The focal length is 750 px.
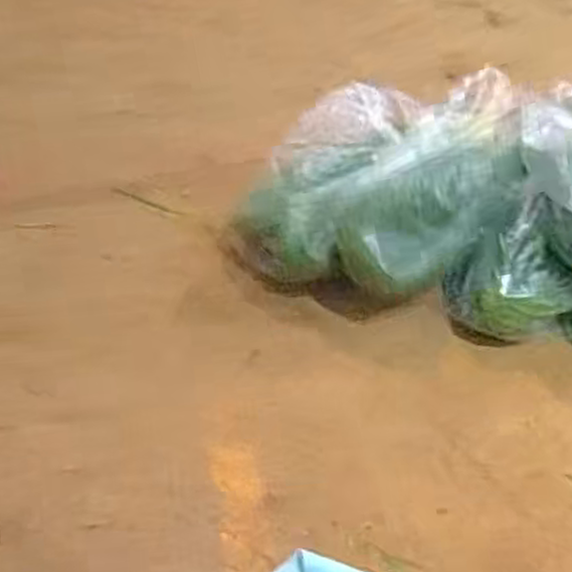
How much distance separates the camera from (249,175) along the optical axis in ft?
4.188

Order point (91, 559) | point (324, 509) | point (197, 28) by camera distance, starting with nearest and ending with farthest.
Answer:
1. point (91, 559)
2. point (324, 509)
3. point (197, 28)

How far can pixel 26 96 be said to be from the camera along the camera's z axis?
4.977ft

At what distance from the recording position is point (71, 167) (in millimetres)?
1410

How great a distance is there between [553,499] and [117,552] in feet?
1.604

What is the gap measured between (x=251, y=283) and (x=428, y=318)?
0.816 ft

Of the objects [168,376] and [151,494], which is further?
[168,376]

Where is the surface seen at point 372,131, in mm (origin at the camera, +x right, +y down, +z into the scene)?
(124, -230, 1164)

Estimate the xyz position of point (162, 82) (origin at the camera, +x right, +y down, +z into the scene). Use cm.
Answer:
(-27.2, -43.9, 163.6)

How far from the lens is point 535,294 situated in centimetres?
102.1

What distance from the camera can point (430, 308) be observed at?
1073 mm

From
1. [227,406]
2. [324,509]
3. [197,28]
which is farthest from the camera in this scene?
[197,28]

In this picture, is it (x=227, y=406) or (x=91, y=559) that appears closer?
(x=91, y=559)

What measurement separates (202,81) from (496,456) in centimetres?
108.1

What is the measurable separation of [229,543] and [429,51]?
1296mm

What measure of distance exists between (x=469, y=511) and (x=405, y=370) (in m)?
0.201

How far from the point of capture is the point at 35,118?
1.481m

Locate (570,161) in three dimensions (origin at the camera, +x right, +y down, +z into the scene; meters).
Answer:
(0.352, -0.155, 1.007)

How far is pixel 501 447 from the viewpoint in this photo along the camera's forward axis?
0.919 m

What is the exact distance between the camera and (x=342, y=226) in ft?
3.361

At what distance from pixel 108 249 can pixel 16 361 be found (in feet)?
0.845

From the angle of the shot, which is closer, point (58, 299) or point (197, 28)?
point (58, 299)

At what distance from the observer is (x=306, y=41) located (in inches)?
70.51
